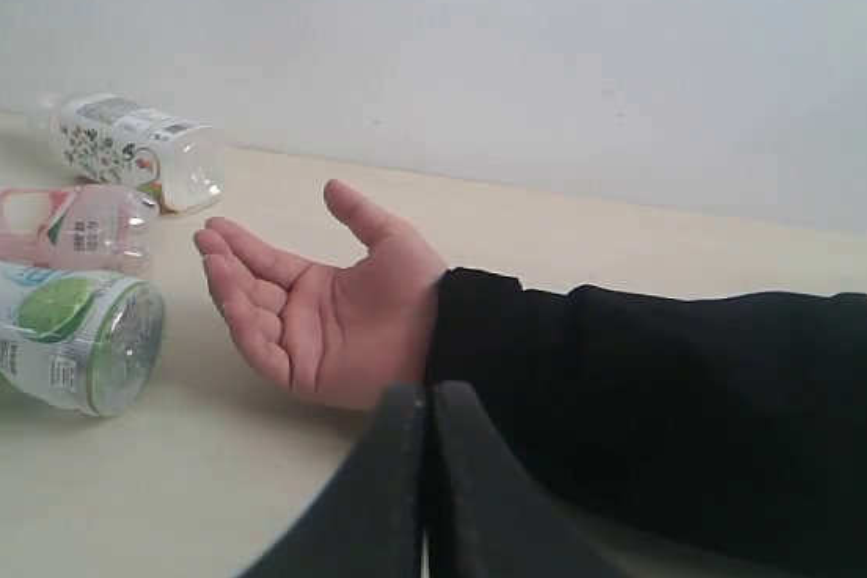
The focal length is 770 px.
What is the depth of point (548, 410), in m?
0.301
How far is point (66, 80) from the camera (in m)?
0.727
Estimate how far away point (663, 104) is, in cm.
65.5
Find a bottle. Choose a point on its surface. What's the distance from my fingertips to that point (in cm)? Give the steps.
Where the fingertips would meet: at (433, 440), depth ≈ 12.0 cm
Bottle: at (74, 340), depth ≈ 32.8 cm
Forward = object depth - fingertip depth = 32.8 - 12.0 = 20.8 cm
Right of the fingertips ≈ -14.8 cm
Down from the fingertips ≈ 1.6 cm
Straight-line distance = √(forward² + right² + down²) = √(20.8² + (-14.8)² + 1.6²) = 25.6 cm
